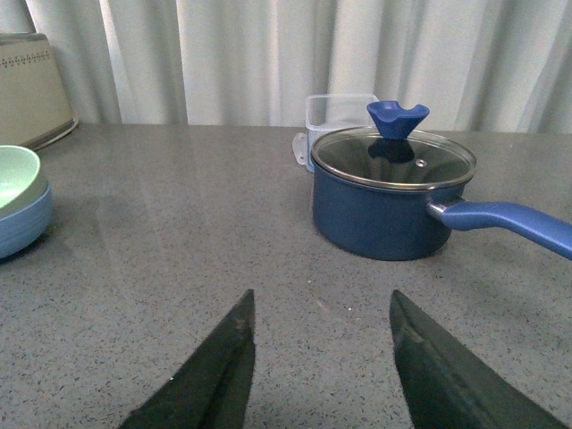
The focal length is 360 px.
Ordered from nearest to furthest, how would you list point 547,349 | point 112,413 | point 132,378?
point 112,413, point 132,378, point 547,349

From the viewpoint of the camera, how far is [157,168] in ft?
1.896

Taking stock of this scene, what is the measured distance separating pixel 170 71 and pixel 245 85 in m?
0.168

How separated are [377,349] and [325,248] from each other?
5.33 inches

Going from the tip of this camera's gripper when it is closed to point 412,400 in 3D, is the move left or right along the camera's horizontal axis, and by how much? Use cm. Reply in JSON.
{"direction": "right", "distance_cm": 2.3}

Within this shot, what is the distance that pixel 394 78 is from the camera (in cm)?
71.7

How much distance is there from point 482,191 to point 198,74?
0.570 meters

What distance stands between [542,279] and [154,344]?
360 millimetres

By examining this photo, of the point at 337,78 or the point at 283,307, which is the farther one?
the point at 337,78

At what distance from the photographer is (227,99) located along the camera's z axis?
0.760 metres

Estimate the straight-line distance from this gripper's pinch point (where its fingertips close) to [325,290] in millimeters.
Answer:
234

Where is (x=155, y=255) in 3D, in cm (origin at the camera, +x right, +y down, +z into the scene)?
(-13.8, 3.8, 37.5)

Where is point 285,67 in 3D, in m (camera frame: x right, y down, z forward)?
(-0.002, -0.297, 0.695)

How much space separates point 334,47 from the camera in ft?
2.218

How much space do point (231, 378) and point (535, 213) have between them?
0.886ft

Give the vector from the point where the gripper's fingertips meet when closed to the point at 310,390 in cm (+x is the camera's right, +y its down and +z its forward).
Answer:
(0.9, 9.6, 14.4)

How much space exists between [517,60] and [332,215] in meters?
0.595

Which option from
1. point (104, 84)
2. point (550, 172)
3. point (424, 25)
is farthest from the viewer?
point (104, 84)

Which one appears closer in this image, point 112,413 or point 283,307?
point 112,413

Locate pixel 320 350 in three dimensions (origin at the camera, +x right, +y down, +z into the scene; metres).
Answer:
(0.026, 0.101, 0.271)

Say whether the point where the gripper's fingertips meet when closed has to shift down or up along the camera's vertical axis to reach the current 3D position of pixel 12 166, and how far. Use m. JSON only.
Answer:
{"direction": "up", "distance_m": 0.083}

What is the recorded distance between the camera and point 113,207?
0.463 m

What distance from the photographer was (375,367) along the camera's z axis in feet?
0.847

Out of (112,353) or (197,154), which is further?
(197,154)

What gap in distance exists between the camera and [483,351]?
27.1cm

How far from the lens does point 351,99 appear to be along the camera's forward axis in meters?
0.714

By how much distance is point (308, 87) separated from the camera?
0.715 meters
